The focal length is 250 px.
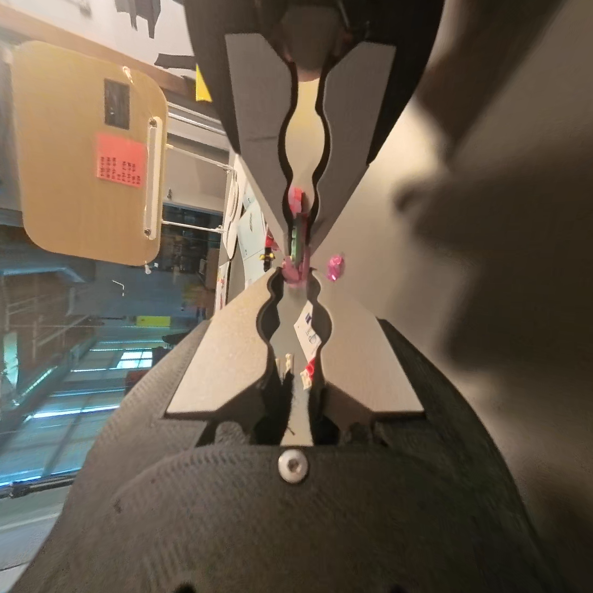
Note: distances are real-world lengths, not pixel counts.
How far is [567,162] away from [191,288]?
16.433ft

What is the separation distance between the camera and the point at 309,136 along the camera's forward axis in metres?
0.266

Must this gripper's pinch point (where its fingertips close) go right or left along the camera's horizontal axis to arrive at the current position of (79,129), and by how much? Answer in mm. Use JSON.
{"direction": "left", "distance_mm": 385}

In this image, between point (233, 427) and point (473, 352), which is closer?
point (233, 427)

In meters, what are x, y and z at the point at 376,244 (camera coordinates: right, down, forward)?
(0.053, -0.035, 0.166)

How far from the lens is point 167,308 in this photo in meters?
4.824

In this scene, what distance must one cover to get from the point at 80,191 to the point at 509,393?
0.656 meters

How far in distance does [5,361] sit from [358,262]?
5.143m

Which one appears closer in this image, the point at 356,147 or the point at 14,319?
the point at 356,147

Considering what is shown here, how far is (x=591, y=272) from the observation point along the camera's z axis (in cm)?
8.1

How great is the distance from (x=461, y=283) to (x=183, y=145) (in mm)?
4550

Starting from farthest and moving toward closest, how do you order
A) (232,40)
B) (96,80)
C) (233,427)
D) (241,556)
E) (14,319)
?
(14,319), (96,80), (232,40), (233,427), (241,556)

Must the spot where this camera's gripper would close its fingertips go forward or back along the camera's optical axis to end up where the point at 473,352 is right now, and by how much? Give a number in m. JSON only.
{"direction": "back", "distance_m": 0.043}

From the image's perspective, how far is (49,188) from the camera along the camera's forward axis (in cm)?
46.0

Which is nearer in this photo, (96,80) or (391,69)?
(391,69)

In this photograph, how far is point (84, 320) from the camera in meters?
4.798

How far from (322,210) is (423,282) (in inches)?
2.62

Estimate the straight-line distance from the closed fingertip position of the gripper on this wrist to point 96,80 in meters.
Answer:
0.561

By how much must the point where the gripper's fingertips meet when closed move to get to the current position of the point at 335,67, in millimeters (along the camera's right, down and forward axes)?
(15, -74, -55)

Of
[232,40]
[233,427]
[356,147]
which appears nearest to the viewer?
[233,427]

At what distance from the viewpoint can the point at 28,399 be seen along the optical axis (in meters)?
4.064

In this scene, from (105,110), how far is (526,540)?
0.658 m

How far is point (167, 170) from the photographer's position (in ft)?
11.860

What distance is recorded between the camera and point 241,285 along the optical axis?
0.476 meters

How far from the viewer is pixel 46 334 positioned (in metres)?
4.321

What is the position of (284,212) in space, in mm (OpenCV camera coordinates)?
(-6, -46, 137)

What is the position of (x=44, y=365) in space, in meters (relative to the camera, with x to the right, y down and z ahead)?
(-4.400, 1.204, 4.341)
